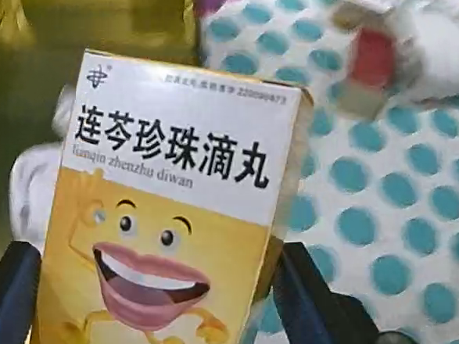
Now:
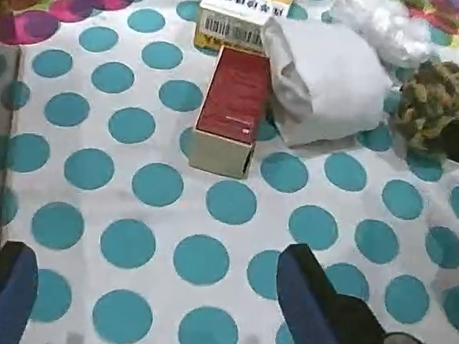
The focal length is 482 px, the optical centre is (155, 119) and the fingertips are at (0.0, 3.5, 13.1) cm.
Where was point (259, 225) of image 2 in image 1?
[386, 155]
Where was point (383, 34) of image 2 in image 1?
out of view
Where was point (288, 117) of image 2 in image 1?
[406, 80]
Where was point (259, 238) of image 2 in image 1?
[386, 164]
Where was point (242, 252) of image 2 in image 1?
[375, 173]
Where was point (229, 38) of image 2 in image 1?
[360, 20]
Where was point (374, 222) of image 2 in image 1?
out of view
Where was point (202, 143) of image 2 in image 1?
[345, 94]
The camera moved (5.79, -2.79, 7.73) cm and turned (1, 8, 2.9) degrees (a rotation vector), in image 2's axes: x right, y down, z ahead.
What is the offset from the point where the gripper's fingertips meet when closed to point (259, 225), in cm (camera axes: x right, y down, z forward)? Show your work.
Match in image 1: (386, 155)
Lens distortion: significant, but it mostly cancels in the depth
Corrected for the turn = (386, 155) rotated by (-1, -8, -2.9) degrees = (310, 152)
Parallax in y = 152 - 225 = -73 px
Pixels from centre = 152 - 119 = 33 px
Depth = (focal length * move down - pixels from centre * move ahead) / parallax = (482 * (-2.79) - 33 * 7.73) / (-73) = (-1344.78 - 255.09) / (-73) = -1599.87 / (-73) = 21.9 cm
Right of the camera ~ 4.9 cm
Down from the camera ~ 5.0 cm
From the fingertips = (right, down, depth) - fingertips = (4.9, 5.0, 21.9) - (0.0, 3.5, 13.1) = (4.9, 1.5, 8.8) cm
Between the fingers? no
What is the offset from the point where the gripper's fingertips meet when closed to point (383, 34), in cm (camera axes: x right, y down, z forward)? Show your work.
Match in image 1: out of view, so can't triangulate
Estimated depth ~ 26.9 cm
Right of the camera ~ 14.0 cm
Down from the camera ~ -5.3 cm
From the fingertips = (right, down, depth) - fingertips = (14.0, -5.3, 26.9) - (0.0, 3.5, 13.1) = (14.0, -8.8, 13.8) cm
Between the fingers? no
